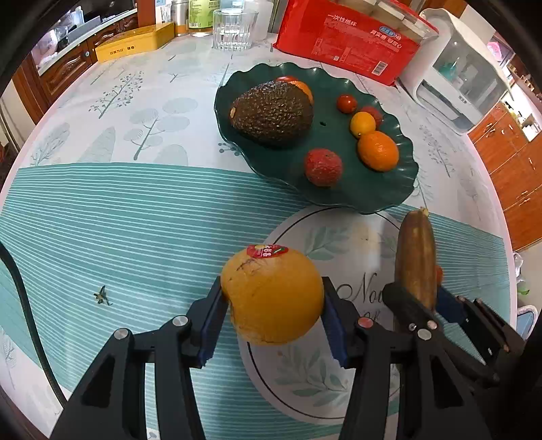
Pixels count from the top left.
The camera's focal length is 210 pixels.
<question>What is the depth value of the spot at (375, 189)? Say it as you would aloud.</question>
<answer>nineteen centimetres</answer>
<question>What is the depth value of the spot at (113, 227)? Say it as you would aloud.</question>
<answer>fourteen centimetres</answer>
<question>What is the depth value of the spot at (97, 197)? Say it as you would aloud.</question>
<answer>fourteen centimetres</answer>
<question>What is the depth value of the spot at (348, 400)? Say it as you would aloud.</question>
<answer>twelve centimetres</answer>
